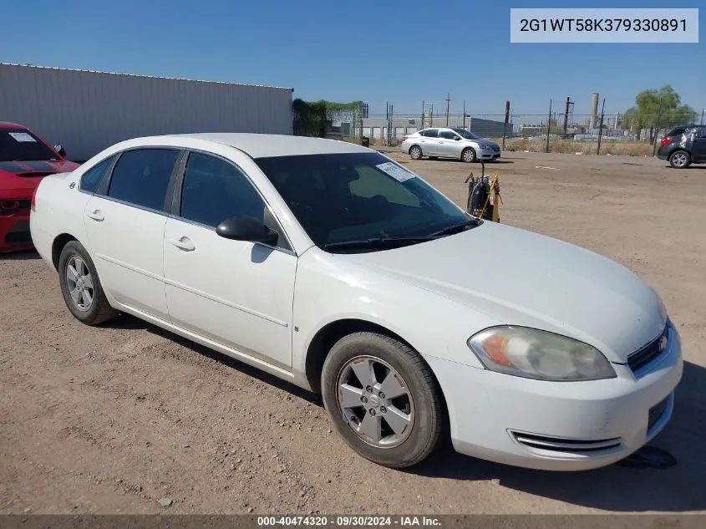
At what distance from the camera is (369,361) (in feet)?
9.31

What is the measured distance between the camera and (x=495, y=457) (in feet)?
8.52

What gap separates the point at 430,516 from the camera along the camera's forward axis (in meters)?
2.60

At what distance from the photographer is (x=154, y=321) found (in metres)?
4.09

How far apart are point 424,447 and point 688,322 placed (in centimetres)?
334

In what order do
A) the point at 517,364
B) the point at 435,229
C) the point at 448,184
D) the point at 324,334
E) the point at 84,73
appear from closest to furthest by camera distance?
the point at 517,364 < the point at 324,334 < the point at 435,229 < the point at 448,184 < the point at 84,73

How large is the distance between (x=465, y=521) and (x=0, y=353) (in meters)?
3.52

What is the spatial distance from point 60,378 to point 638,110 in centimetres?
6528

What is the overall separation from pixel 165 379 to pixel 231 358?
0.50 m

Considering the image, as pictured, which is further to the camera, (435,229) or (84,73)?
(84,73)

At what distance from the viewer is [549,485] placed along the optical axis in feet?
9.25

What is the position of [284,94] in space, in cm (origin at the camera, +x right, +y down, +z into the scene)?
(-350, -871, 2983)

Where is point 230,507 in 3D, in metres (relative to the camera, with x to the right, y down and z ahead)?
(-0.55, 1.10, 2.63)

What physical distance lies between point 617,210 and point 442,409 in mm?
9937

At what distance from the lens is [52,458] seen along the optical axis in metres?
2.97

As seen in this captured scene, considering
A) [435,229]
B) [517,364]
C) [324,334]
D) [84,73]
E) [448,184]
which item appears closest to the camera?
[517,364]

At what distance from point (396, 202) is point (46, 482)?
8.27 ft

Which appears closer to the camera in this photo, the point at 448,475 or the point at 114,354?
the point at 448,475

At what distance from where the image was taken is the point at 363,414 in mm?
2990

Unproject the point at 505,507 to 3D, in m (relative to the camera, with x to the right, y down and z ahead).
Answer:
(0.69, 1.11, 2.66)

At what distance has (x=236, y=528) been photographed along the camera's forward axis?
2502mm

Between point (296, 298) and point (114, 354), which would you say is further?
point (114, 354)

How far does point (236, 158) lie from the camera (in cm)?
359
